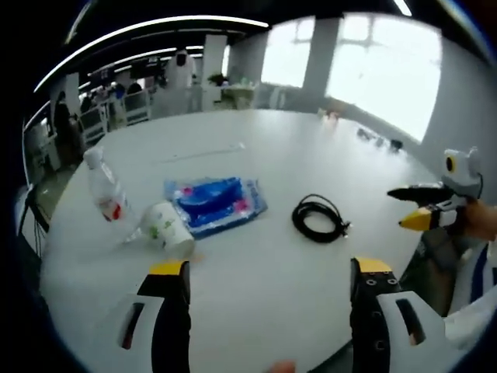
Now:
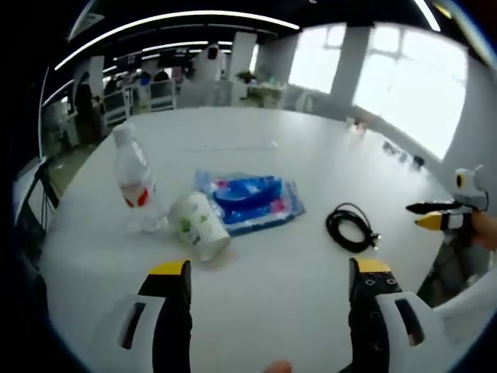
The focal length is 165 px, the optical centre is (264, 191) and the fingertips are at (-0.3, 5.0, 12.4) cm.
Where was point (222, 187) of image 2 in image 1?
[187, 194]
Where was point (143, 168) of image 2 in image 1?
[112, 185]
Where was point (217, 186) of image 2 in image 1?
[183, 193]
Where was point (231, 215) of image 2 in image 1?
[196, 219]
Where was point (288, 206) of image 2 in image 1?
[250, 204]
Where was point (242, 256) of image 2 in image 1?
[211, 257]
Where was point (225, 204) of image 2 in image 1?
[191, 209]
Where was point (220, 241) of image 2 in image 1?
[183, 244]
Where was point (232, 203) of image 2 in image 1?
[197, 207]
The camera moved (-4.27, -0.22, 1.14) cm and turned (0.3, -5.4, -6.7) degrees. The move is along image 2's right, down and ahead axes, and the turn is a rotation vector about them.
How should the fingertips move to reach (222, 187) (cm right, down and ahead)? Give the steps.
Match in image 1: (187, 194)
Lens distortion: too large to triangulate
Depth ~ 28.7 cm
Right of the camera ~ -7.5 cm
Down from the camera ~ -0.7 cm
From the fingertips = (right, down, depth) - fingertips = (-7.5, -0.7, 28.7) - (-0.3, 5.0, 12.4) = (-7.2, -5.7, 16.3) cm
Would closing now pinch that exact spot? no
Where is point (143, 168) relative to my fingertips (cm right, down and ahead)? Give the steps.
Match in image 1: (112, 185)
Lens distortion: too large to triangulate
Depth ~ 17.1 cm
Right of the camera ~ -15.8 cm
Down from the camera ~ -3.0 cm
From the fingertips = (right, down, depth) - fingertips = (-15.8, -3.0, 17.1) - (-0.3, 5.0, 12.4) = (-15.5, -8.0, 4.7) cm
Would closing now pinch that exact spot? no
